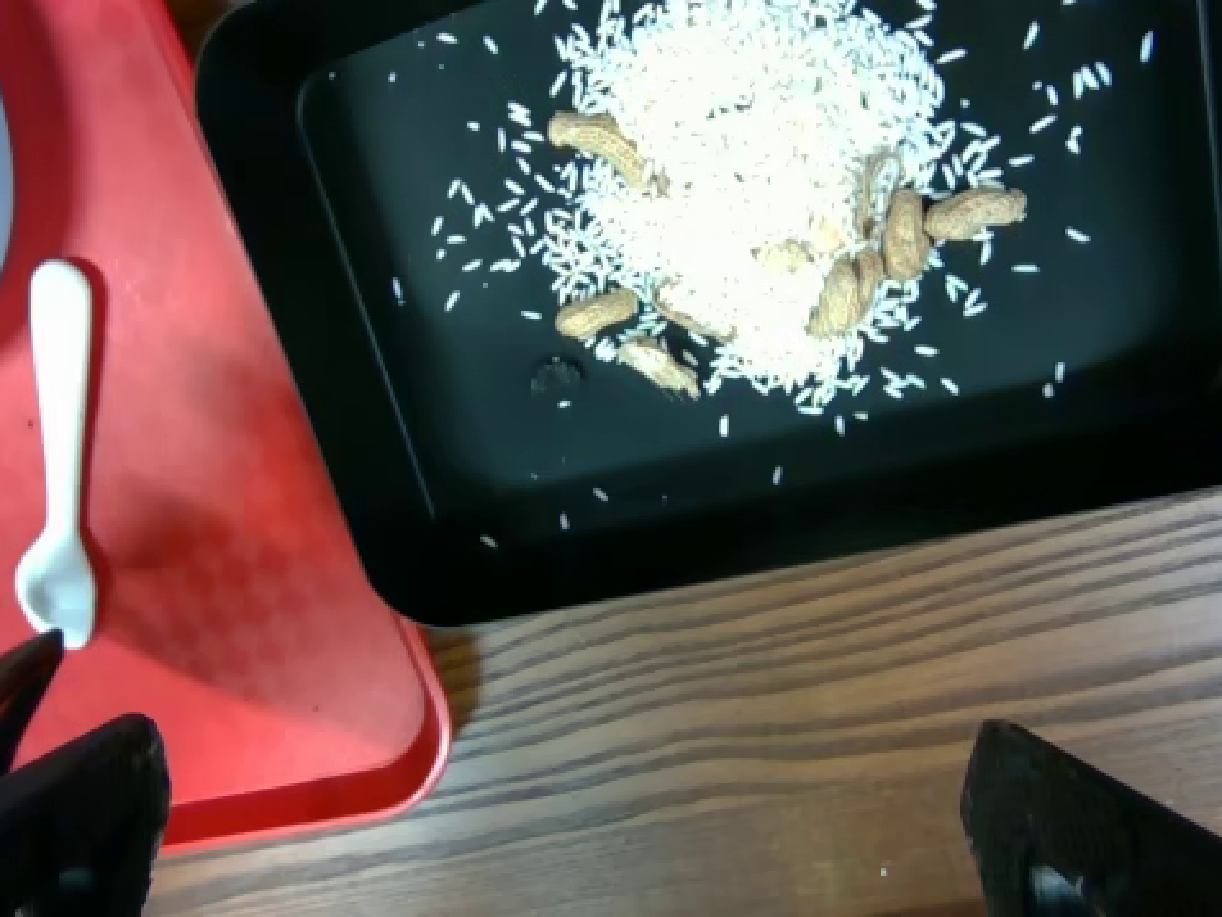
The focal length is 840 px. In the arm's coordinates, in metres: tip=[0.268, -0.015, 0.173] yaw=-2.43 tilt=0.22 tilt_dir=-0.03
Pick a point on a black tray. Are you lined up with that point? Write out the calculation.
Black tray: at (1202, 314)
Where the gripper would land: (659, 407)
Error right in the image ≈ 0.151 m
Error up in the image ≈ 0.034 m
Image right, in the arm's axes = (cos(yaw), sin(yaw)) = (cos(-2.43), sin(-2.43)) = (-0.757, -0.653)
Image up, in the arm's axes = (-sin(yaw), cos(yaw)) = (0.653, -0.757)
Move = error right × image right + error up × image up = 0.151 × (-0.757, -0.653) + 0.034 × (0.653, -0.757) = (-0.092, -0.124) m
New position = tip + move = (0.268, -0.015) + (-0.092, -0.124) = (0.176, -0.139) m
Length of the move = √((-0.092)² + (-0.124)²) = 0.154 m
Lined up (within 0.02 m)? 0.154 ≥ 0.02, so no
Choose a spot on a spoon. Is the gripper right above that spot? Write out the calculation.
Spoon: at (55, 571)
Where the gripper would land: (659, 407)
Error right in the image ≈ -0.233 m
Error up in the image ≈ -0.078 m
Image right, in the arm's axes = (cos(yaw), sin(yaw)) = (cos(-2.43), sin(-2.43)) = (-0.757, -0.653)
Image up, in the arm's axes = (-sin(yaw), cos(yaw)) = (0.653, -0.757)
Move = error right × image right + error up × image up = -0.233 × (-0.757, -0.653) + (-0.078) × (0.653, -0.757) = (0.125, 0.211) m
New position = tip + move = (0.268, -0.015) + (0.125, 0.211) = (0.393, 0.196) m
Length of the move = √(0.125² + 0.211²) = 0.245 m
Lined up (within 0.02 m)? 0.245 ≥ 0.02, so no
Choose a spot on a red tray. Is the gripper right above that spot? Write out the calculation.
Red tray: at (250, 646)
Where the gripper would land: (659, 407)
Error right in the image ≈ -0.155 m
Error up in the image ≈ -0.104 m
Image right, in the arm's axes = (cos(yaw), sin(yaw)) = (cos(-2.43), sin(-2.43)) = (-0.757, -0.653)
Image up, in the arm's axes = (-sin(yaw), cos(yaw)) = (0.653, -0.757)
Move = error right × image right + error up × image up = -0.155 × (-0.757, -0.653) + (-0.104) × (0.653, -0.757) = (0.049, 0.180) m
New position = tip + move = (0.268, -0.015) + (0.049, 0.180) = (0.317, 0.165) m
Length of the move = √(0.049² + 0.180²) = 0.187 m
Lined up (within 0.02 m)? 0.187 ≥ 0.02, so no
